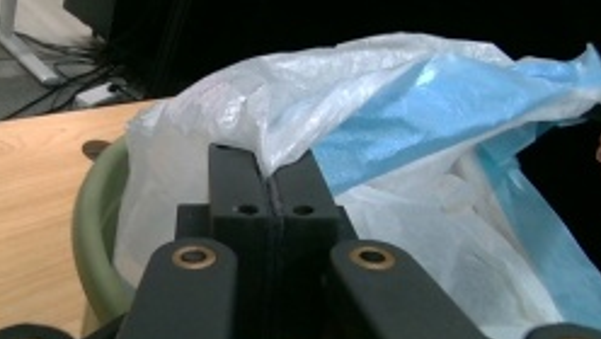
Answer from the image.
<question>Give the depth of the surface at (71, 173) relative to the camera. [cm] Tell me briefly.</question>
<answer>The surface at (71, 173) sits 51.5 cm from the camera.</answer>
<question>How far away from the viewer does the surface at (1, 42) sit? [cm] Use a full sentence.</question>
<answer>From the look of it, the surface at (1, 42) is 187.8 cm from the camera.</answer>
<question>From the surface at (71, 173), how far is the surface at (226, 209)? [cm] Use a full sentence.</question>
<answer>Between the surface at (71, 173) and the surface at (226, 209), the distance is 48.3 cm.</answer>
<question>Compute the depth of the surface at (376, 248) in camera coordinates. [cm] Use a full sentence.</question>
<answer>The surface at (376, 248) appears at a camera distance of 8.3 cm.</answer>
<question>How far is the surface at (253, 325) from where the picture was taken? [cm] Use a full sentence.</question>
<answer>Measured from the camera, the surface at (253, 325) is 8.8 cm away.</answer>
